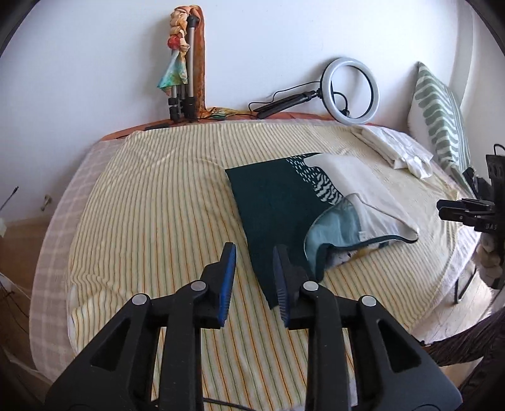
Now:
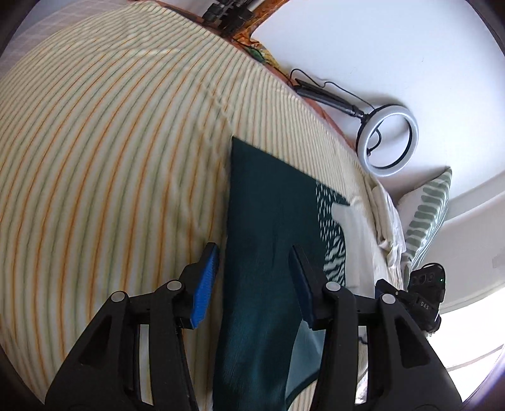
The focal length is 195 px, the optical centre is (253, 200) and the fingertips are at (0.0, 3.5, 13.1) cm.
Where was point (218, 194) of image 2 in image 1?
[230, 197]
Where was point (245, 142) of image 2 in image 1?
[231, 169]
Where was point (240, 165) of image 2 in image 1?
[233, 180]
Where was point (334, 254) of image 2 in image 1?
[321, 185]
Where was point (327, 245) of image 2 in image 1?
[313, 182]
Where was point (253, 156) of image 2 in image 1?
[240, 171]
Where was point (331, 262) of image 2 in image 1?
[322, 189]
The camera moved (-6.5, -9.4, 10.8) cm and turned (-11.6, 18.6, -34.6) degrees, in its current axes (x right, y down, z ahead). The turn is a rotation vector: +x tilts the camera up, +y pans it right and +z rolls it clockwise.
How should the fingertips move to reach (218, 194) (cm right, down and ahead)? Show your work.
In image 1: (230, 197)
Lens distortion: small
Corrected for the turn = (230, 197) rotated by (11.6, -18.6, 34.6) degrees = (182, 122)
Disparity in y = 122 - 194 = -72 px
Pixels from centre = 122 - 200 = -78 px
Depth = (focal length * move down - pixels from centre * move ahead) / disparity = (195 * (-9.4) - (-78) * 10.8) / (-72) = (-1833 - (-842.4)) / (-72) = -990.6 / (-72) = 13.8 cm
Right of the camera = (x - centre x) * depth / focal length = (218 - 253) * 13.8 / 195 = -2.5 cm
Down from the camera = (y - centre y) * depth / focal length = (194 - 200) * 13.8 / 195 = -0.4 cm
From the fingertips = (right, down, depth) - fingertips = (-2.5, -0.4, 13.8) - (0.0, 3.5, 13.1) = (-2.5, -3.9, 0.7) cm
Between the fingers? no
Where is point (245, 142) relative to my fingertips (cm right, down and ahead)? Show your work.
In image 1: (231, 169)
Lens distortion: small
Corrected for the turn = (231, 169) rotated by (11.6, -18.6, 34.6) degrees = (201, 96)
Disparity in y = 96 - 142 = -46 px
Pixels from centre = 96 - 200 = -104 px
Depth = (focal length * move down - pixels from centre * move ahead) / disparity = (195 * (-9.4) - (-104) * 10.8) / (-46) = (-1833 - (-1123.2)) / (-46) = -709.8 / (-46) = 15.4 cm
Right of the camera = (x - centre x) * depth / focal length = (245 - 253) * 15.4 / 195 = -0.6 cm
Down from the camera = (y - centre y) * depth / focal length = (142 - 200) * 15.4 / 195 = -4.6 cm
From the fingertips = (right, down, depth) - fingertips = (-0.6, -4.6, 15.4) - (0.0, 3.5, 13.1) = (-0.6, -8.1, 2.3) cm
Between the fingers? no
